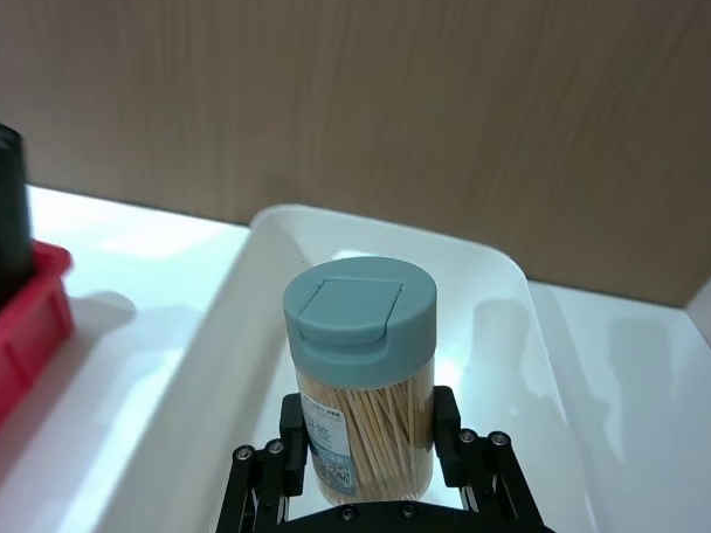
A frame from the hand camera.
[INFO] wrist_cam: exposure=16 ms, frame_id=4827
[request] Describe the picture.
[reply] A black gripper holds a clear toothpick container with a blue-green lid over a white bin, with part of a red basket at the left and a wood-grain panel behind.
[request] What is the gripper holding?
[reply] A container of toothpicks
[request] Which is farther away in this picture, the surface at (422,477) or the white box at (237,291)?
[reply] It would be the white box at (237,291).
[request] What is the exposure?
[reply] The exposure is 16 ms.
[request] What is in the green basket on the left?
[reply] The basket on the left is red, not green, and a dark object is in it.
